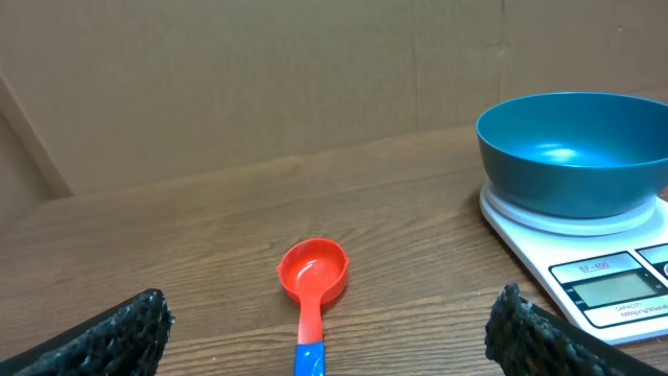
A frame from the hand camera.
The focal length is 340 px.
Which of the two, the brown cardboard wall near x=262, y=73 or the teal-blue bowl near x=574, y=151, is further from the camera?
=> The brown cardboard wall
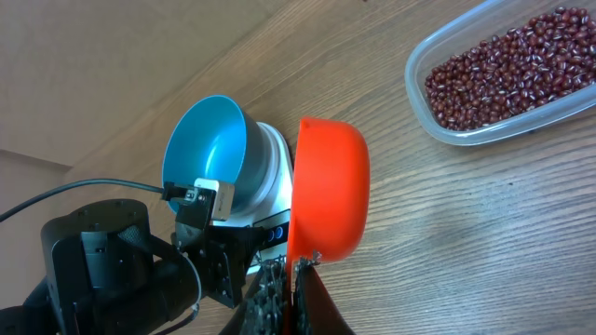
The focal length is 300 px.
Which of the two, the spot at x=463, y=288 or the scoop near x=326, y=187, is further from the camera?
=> The spot at x=463, y=288
